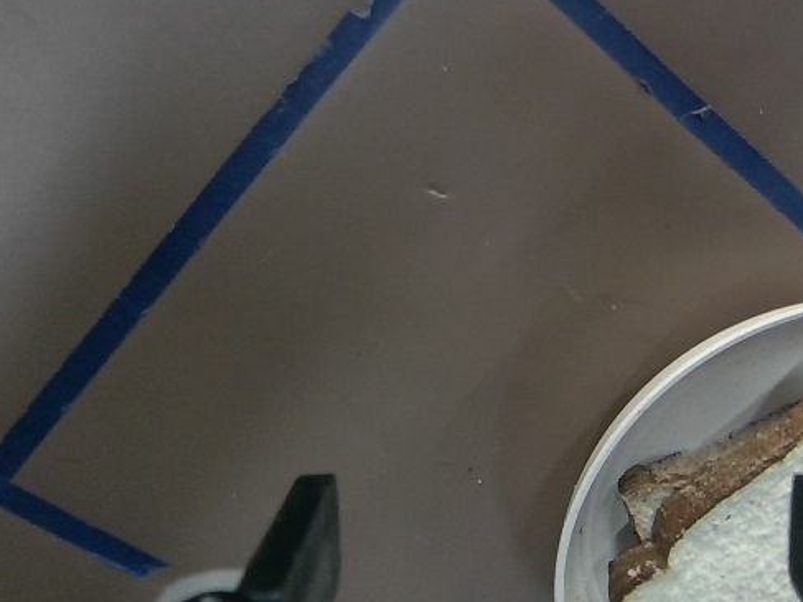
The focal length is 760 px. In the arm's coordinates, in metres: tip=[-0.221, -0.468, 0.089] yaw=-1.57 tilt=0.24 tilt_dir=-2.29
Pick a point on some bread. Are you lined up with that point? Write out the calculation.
Bread: at (713, 550)
Where the gripper would land: (481, 312)
Gap right in the image ≈ 0.073 m
Gap up in the image ≈ -0.081 m
Image right, in the arm's axes = (cos(yaw), sin(yaw)) = (cos(-1.57), sin(-1.57)) = (0.001, -1.000)
Image up, in the arm's axes = (-sin(yaw), cos(yaw)) = (1.000, 0.001)
Move = gap right × image right + gap up × image up = 0.073 × (0.001, -1.000) + (-0.081) × (1.000, 0.001) = (-0.081, -0.073) m
Goal = tip + move = (-0.221, -0.468) + (-0.081, -0.073) = (-0.302, -0.541) m
Length of the move = √((-0.081)² + (-0.073)²) = 0.109 m
Lined up (within 0.02 m)? 0.109 ≥ 0.02, so no
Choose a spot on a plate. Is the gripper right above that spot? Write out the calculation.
Plate: at (767, 360)
Where the gripper would land: (481, 312)
Gap right in the image ≈ 0.104 m
Gap up in the image ≈ -0.027 m
Image right, in the arm's axes = (cos(yaw), sin(yaw)) = (cos(-1.57), sin(-1.57)) = (0.001, -1.000)
Image up, in the arm's axes = (-sin(yaw), cos(yaw)) = (1.000, 0.001)
Move = gap right × image right + gap up × image up = 0.104 × (0.001, -1.000) + (-0.027) × (1.000, 0.001) = (-0.027, -0.104) m
Goal = tip + move = (-0.221, -0.468) + (-0.027, -0.104) = (-0.248, -0.572) m
Length of the move = √((-0.027)² + (-0.104)²) = 0.107 m
Lined up (within 0.02 m)? 0.107 ≥ 0.02, so no
